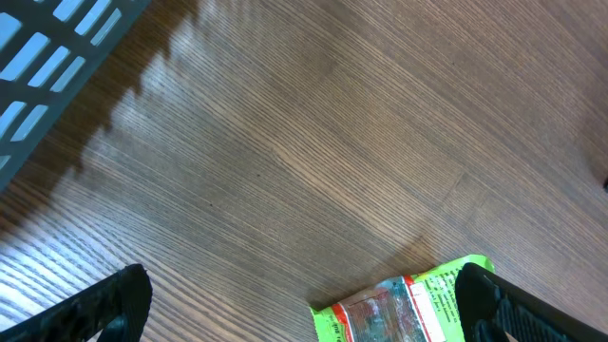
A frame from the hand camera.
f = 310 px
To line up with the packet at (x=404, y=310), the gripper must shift right.
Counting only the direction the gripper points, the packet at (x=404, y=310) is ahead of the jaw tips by 118 millimetres.
